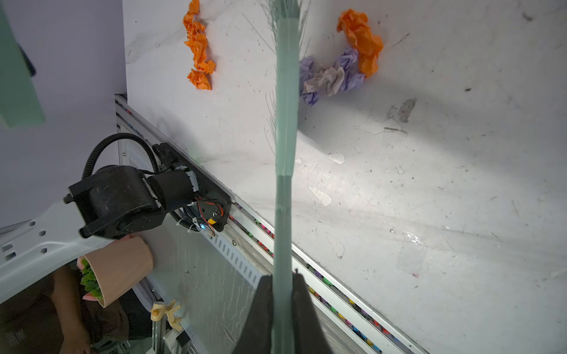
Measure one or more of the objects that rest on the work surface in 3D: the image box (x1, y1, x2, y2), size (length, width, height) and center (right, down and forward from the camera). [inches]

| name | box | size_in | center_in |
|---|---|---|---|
| orange crumpled paper | [337, 9, 384, 78] | [1.8, 0.8, 0.9] | [2.6, -4.0, 6.3] |
| purple crumpled paper | [335, 47, 365, 91] | [1.2, 0.7, 0.9] | [2.3, -3.4, 6.7] |

